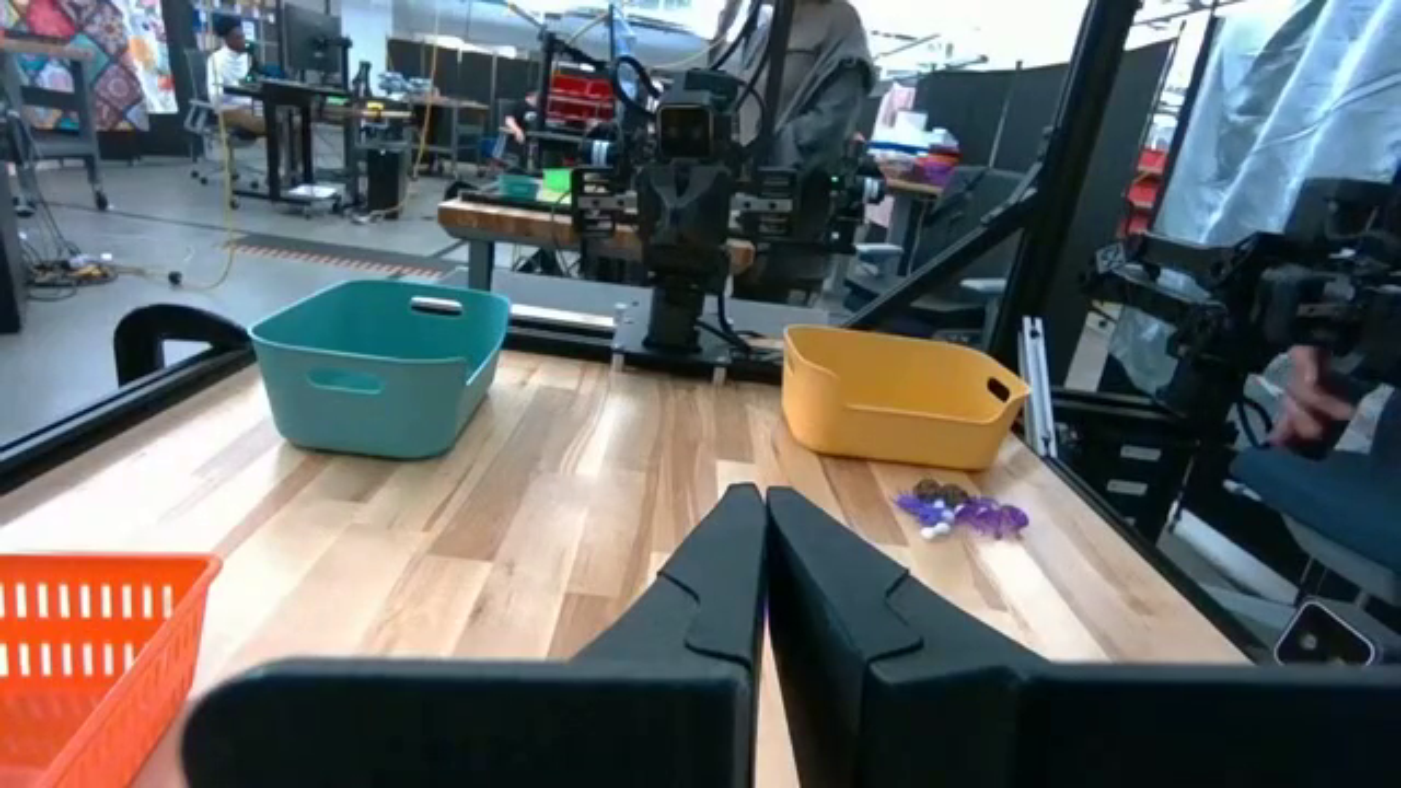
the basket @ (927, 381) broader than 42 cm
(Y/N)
N
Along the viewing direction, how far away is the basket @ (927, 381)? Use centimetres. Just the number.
72.0
